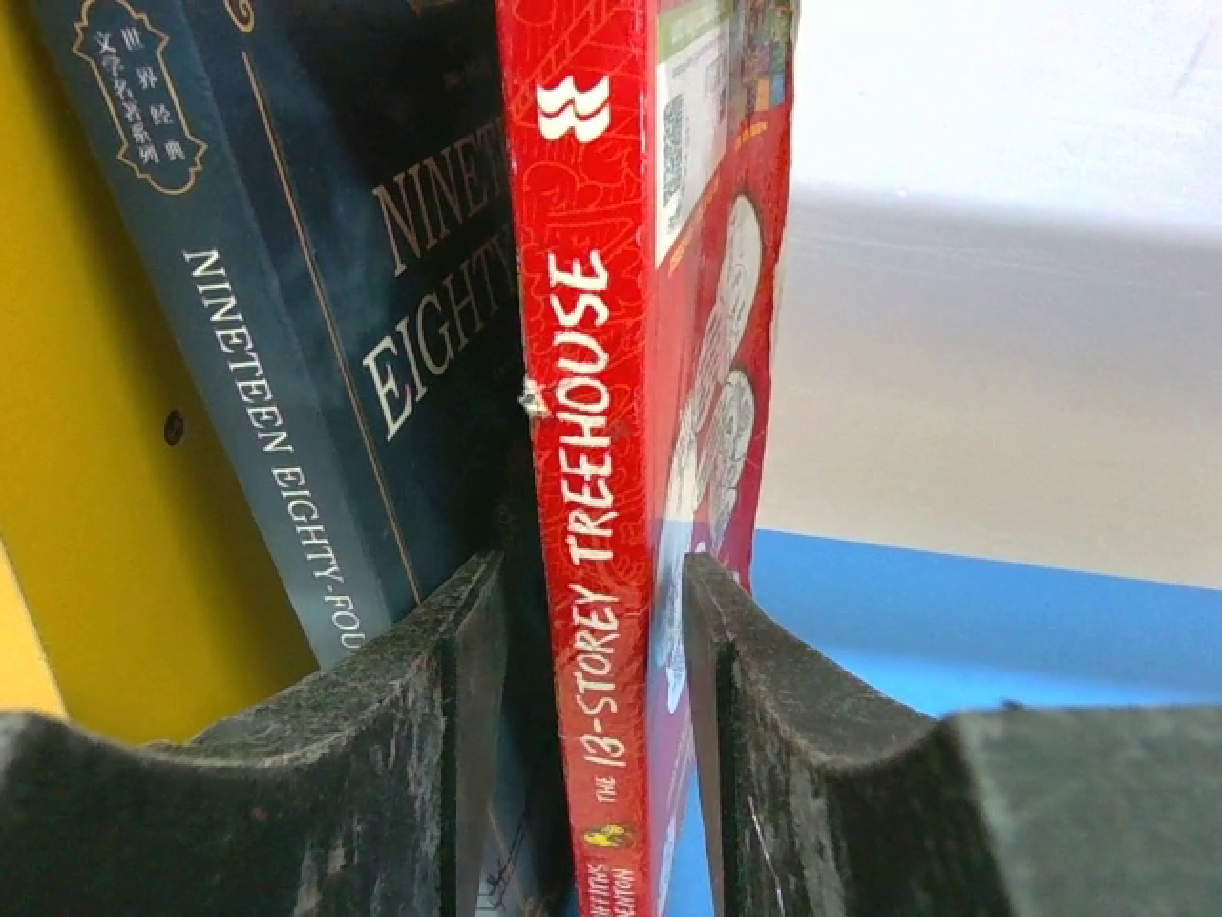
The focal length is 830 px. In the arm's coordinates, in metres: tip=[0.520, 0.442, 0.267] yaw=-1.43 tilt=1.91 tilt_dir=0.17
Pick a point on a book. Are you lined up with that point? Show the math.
Book: at (648, 81)
Where the gripper would land if it went straight down: (568, 805)
Offset right in the picture: about 0.000 m
Offset up in the picture: about -0.025 m (measured in the arm's xy plane; from this camera angle, the point appears above the landing spot)
Picture right, in the arm's axes = (cos(yaw), sin(yaw)) = (cos(-1.43), sin(-1.43)) = (0.140, -0.990)
Picture up, in the arm's axes = (-sin(yaw), cos(yaw)) = (0.990, 0.140)
Move = offset right * picture right + offset up * picture up = 0.000 * (0.140, -0.990) + (-0.025) * (0.990, 0.140) = (-0.025, -0.004) m
New position = tip + move = (0.520, 0.442) + (-0.025, -0.004) = (0.495, 0.438) m
Distance to move = sqrt((-0.025)^2 + (-0.004)^2) = 0.025 m
Lined up (within 0.02 m)? 0.025 >= 0.02, so no
